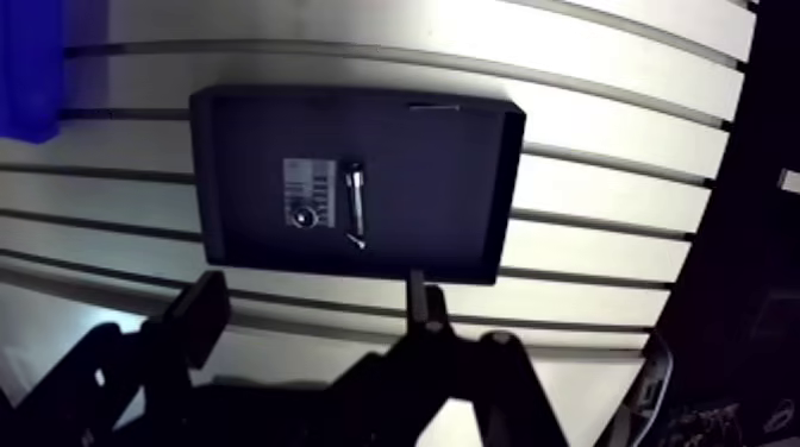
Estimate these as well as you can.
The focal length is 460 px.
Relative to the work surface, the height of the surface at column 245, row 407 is 23.4 cm.
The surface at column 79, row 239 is 0.0 cm above the work surface.
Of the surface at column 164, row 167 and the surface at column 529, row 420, the surface at column 529, row 420 is higher.
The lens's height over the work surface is 29.4 cm.
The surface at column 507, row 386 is 22.0 cm above the work surface.
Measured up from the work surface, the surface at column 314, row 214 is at 1.6 cm.
